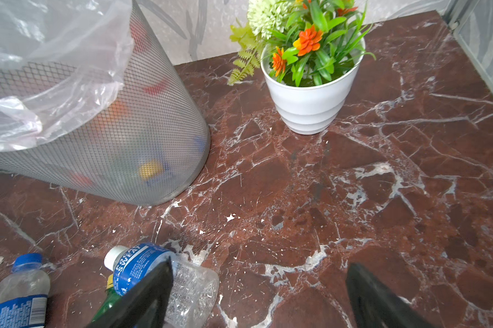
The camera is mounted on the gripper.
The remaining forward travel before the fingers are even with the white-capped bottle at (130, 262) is 9.6 cm.
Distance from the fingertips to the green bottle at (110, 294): 28.1 cm.
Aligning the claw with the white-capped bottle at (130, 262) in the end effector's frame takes 15.5 cm to the left and 11.9 cm down.
